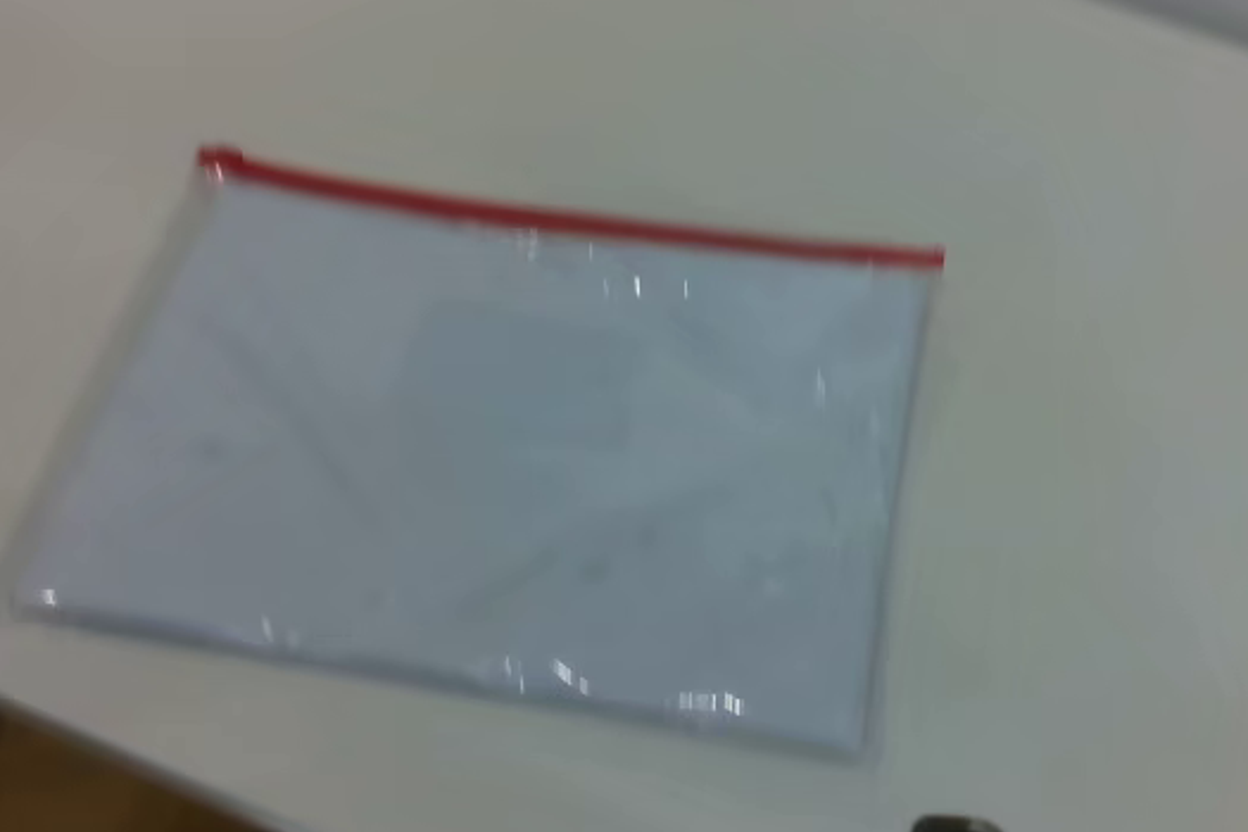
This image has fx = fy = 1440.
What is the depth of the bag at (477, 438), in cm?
56.1
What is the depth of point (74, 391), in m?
0.565
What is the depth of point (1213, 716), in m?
0.527
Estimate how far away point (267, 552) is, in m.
0.534
